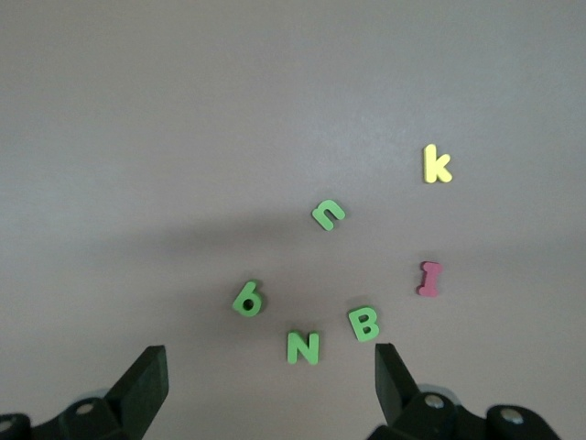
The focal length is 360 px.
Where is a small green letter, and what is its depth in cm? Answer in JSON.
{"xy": [363, 318], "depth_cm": 33.7}
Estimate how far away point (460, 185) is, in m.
0.32
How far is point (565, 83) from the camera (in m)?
0.31
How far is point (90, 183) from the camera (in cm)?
34.0
